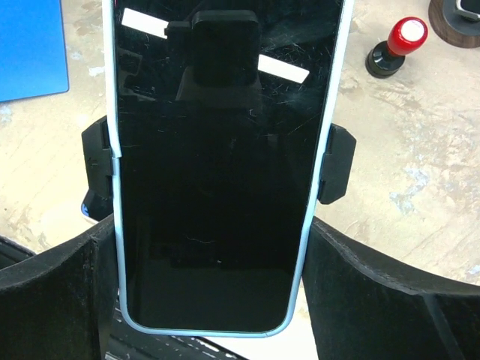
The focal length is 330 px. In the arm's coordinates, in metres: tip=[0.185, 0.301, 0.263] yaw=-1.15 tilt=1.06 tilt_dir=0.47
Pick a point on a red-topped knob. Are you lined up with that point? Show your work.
Red-topped knob: at (409, 34)
Going straight down, the gripper lands at: (211, 218)
Offset right in the image ≈ 0.191 m
Offset up in the image ≈ 0.202 m
Image right, in the arm's axes = (cos(yaw), sin(yaw)) = (cos(-1.15), sin(-1.15)) = (0.408, -0.913)
Image up, in the arm's axes = (-sin(yaw), cos(yaw)) = (0.913, 0.408)
Move = offset right × image right + offset up × image up = 0.191 × (0.408, -0.913) + 0.202 × (0.913, 0.408) = (0.262, -0.092) m
New position = tip + move = (0.185, 0.301) + (0.262, -0.092) = (0.447, 0.209) m
Length of the move = √(0.262² + (-0.092)²) = 0.278 m
Lined up (within 0.02 m)? 0.278 ≥ 0.02, so no
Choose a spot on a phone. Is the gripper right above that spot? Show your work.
Phone: at (223, 70)
Going straight down, the gripper lands at: (211, 218)
Offset right in the image ≈ 0.009 m
Offset up in the image ≈ 0.042 m
Image right, in the arm's axes = (cos(yaw), sin(yaw)) = (cos(-1.15), sin(-1.15)) = (0.408, -0.913)
Image up, in the arm's axes = (-sin(yaw), cos(yaw)) = (0.913, 0.408)
Move = offset right × image right + offset up × image up = 0.009 × (0.408, -0.913) + 0.042 × (0.913, 0.408) = (0.042, 0.009) m
New position = tip + move = (0.185, 0.301) + (0.042, 0.009) = (0.227, 0.310) m
Length of the move = √(0.042² + 0.009²) = 0.043 m
Lined up (within 0.02 m)? 0.043 ≥ 0.02, so no
